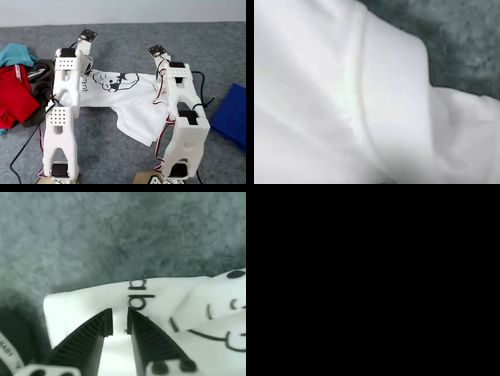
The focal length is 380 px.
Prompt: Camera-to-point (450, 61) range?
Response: 12.2 centimetres.

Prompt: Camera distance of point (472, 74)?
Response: 12.3 centimetres.

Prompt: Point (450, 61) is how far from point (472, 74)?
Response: 0.8 centimetres.

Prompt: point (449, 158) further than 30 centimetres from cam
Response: No.

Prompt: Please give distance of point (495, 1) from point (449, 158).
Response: 5.1 centimetres.

